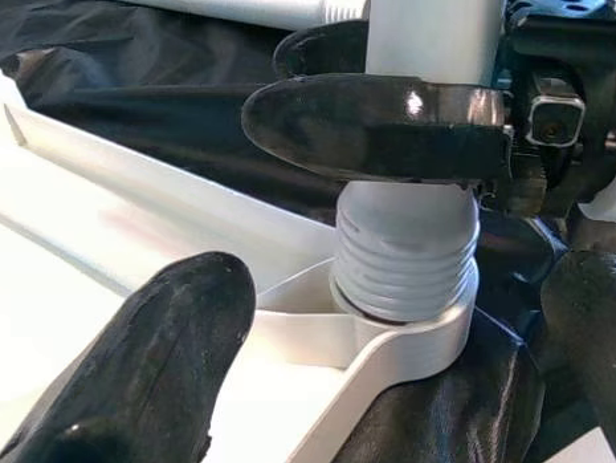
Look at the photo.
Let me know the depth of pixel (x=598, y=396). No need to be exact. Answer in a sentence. From the look of it, pixel (x=598, y=396) is 8 cm from the camera.
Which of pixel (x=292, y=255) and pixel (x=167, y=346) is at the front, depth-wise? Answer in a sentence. Comparing pixel (x=292, y=255) with pixel (x=167, y=346), the nearer to the camera is pixel (x=167, y=346).
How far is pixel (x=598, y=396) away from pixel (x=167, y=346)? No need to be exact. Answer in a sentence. Measured point to point, pixel (x=598, y=396) and pixel (x=167, y=346) are 7 cm apart.
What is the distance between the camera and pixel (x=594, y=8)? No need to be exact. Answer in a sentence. Along the camera's viewing axis, pixel (x=594, y=8) is 13 cm out.
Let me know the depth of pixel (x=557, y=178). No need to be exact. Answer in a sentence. Pixel (x=557, y=178) appears at a camera distance of 14 cm.
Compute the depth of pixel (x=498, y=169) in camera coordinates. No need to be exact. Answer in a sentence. The distance between the lens and pixel (x=498, y=169) is 13 cm.
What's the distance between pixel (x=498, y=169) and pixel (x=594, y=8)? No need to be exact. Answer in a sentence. The estimated distance from pixel (x=594, y=8) to pixel (x=498, y=169) is 5 cm.
